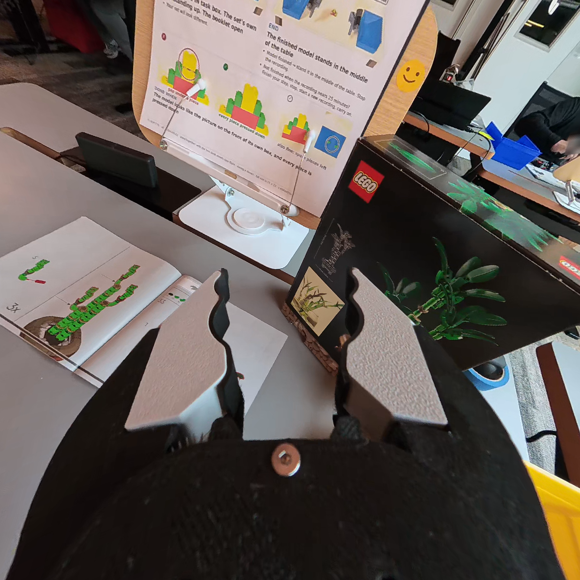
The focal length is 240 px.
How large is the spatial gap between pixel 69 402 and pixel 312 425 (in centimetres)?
27.3

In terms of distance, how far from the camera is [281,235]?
49.2 cm

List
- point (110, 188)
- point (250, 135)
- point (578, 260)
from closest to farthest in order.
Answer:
point (578, 260), point (250, 135), point (110, 188)

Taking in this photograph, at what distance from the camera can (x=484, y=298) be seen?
176 millimetres

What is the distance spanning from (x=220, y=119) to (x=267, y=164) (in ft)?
0.270

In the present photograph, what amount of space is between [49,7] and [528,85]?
194.79 inches

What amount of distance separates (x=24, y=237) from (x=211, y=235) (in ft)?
0.846

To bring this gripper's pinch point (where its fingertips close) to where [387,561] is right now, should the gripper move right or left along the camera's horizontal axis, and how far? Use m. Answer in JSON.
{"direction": "right", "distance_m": 0.017}

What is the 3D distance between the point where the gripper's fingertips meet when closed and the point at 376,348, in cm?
8.5

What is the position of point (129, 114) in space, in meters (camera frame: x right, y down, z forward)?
(-1.273, -1.398, 1.933)

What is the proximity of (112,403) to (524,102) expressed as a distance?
4775 mm

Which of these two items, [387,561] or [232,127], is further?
[232,127]

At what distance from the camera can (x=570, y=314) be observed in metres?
0.146

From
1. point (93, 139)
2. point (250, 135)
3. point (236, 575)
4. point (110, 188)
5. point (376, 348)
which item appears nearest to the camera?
point (236, 575)

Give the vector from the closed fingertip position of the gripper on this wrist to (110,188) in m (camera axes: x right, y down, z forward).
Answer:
(-0.343, -0.181, 0.313)

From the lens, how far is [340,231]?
24.3 cm

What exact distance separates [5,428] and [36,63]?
319.9cm

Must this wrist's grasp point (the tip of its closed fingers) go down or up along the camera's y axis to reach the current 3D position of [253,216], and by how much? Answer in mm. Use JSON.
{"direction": "up", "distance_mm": 136}

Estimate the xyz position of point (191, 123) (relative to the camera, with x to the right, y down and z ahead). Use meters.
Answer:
(-0.129, -0.219, 0.320)

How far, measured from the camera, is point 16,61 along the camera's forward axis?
1.929 m

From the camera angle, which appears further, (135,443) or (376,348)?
(376,348)

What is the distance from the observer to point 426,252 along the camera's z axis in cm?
19.1

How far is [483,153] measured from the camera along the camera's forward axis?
3.782ft

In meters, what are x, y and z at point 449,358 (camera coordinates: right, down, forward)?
(0.051, 0.022, 0.077)

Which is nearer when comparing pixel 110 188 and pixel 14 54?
pixel 110 188

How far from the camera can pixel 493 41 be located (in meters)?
2.701

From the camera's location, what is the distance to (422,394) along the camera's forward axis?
0.219ft
